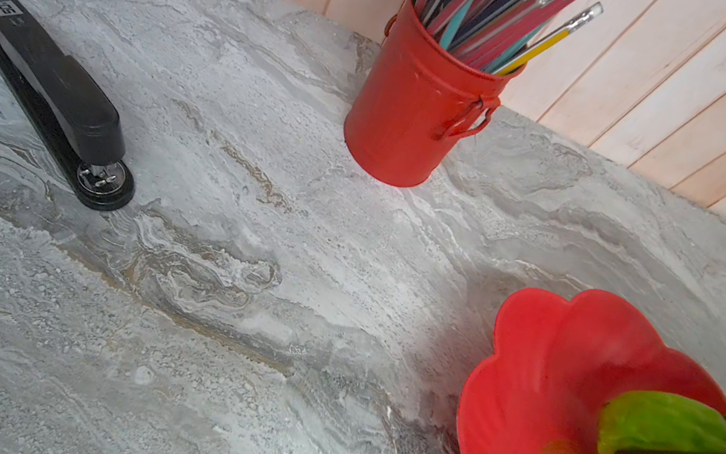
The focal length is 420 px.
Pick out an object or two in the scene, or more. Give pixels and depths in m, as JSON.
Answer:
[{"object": "black stapler", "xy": [56, 93], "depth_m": 0.222}, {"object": "bumpy green ball", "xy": [670, 429], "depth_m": 0.273}]

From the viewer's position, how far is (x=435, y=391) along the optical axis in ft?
0.98

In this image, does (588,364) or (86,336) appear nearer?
(86,336)

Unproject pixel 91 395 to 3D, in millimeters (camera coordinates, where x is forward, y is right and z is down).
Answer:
(203, -149, 86)

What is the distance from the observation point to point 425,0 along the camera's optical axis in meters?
0.28

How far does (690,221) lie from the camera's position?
56.6 cm

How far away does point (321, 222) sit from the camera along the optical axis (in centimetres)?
32.8

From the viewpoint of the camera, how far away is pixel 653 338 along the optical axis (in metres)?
0.35

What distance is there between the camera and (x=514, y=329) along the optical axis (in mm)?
309

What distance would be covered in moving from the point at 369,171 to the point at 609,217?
0.941 feet

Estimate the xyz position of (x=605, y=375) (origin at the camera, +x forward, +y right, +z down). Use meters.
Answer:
(0.353, 0.187, 0.112)

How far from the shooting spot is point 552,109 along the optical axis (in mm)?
555

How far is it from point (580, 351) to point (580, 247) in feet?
0.44

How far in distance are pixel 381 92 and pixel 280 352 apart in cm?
19.8

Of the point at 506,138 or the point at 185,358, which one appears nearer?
the point at 185,358

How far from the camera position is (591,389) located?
1.159ft

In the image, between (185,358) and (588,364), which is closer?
(185,358)

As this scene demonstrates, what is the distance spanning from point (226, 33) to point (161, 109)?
109mm
